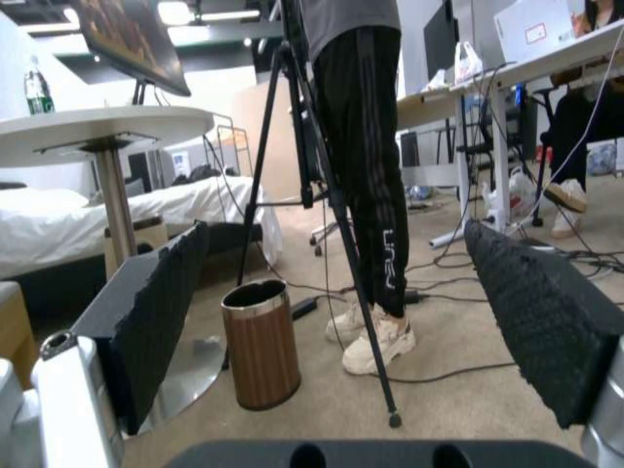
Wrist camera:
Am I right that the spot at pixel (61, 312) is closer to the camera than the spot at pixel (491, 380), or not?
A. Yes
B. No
B.
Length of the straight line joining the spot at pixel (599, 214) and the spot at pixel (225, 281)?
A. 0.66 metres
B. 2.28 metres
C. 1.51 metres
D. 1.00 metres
B.
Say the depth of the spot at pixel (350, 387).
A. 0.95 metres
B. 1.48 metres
A.
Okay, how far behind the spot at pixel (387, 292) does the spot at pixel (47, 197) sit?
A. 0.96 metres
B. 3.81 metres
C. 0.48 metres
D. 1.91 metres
A.
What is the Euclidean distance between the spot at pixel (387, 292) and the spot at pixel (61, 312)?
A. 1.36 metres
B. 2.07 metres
B.
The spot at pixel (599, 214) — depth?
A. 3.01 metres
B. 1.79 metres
B.
